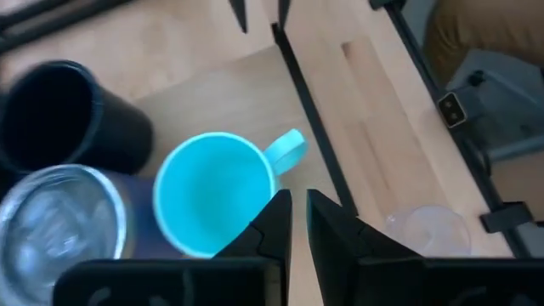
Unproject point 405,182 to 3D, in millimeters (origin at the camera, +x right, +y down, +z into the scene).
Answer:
(187, 39, 392)

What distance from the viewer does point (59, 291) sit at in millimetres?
36

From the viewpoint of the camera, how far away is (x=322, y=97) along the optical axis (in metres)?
0.433

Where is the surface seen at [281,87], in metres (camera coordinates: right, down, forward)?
(0.008, -0.071, 0.288)

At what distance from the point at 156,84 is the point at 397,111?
0.398 meters

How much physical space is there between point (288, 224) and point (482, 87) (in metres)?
1.452

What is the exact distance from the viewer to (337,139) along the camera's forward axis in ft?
1.368

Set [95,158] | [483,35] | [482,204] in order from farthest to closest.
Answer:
[483,35]
[482,204]
[95,158]

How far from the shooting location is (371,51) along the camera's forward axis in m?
0.437

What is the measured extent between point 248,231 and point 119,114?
0.742 ft

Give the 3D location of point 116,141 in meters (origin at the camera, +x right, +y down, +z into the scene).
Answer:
(-0.139, -0.012, 0.242)

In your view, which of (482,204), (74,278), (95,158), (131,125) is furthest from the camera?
(482,204)

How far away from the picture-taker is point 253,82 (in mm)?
293

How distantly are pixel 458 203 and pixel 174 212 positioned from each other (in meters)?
0.375

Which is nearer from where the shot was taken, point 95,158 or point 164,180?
point 164,180

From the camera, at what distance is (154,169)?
28.9 centimetres

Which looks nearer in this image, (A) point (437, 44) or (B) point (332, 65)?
(B) point (332, 65)

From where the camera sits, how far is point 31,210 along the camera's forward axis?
18.2cm

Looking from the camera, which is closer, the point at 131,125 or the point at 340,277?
the point at 340,277

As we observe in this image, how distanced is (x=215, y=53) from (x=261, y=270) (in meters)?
0.487

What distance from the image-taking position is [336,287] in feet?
0.238

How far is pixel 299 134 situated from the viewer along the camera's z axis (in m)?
0.197

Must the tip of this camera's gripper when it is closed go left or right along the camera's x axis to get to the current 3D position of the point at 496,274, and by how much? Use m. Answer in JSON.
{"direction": "right", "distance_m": 0.019}

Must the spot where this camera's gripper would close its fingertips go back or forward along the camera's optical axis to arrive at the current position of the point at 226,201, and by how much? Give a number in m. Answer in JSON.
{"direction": "forward", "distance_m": 0.109}

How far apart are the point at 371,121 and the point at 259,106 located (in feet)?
0.677

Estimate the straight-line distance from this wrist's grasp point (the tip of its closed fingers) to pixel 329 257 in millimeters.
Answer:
34

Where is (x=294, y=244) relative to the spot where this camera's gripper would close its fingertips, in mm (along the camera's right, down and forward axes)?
(19, 109, 286)
